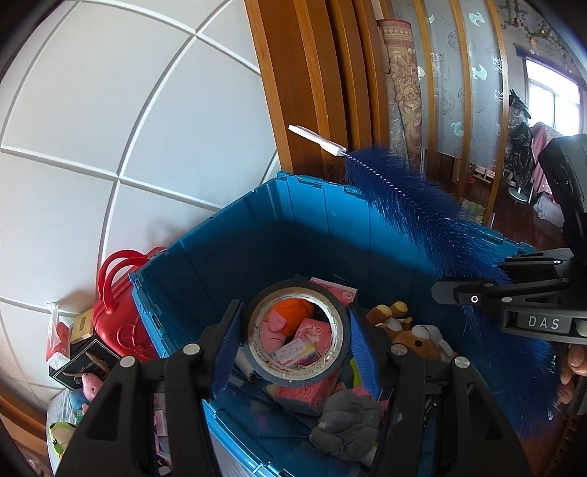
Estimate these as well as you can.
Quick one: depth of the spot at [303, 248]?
About 58.5 centimetres from the camera.
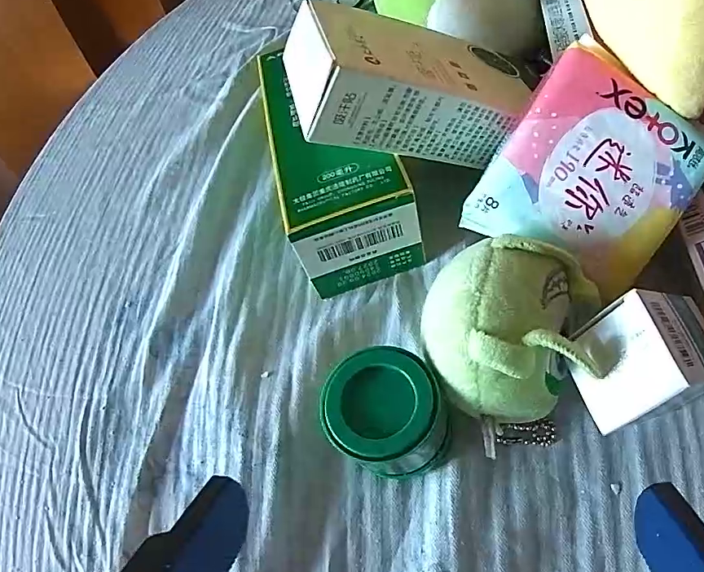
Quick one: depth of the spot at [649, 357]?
About 13.2 centimetres from the camera.
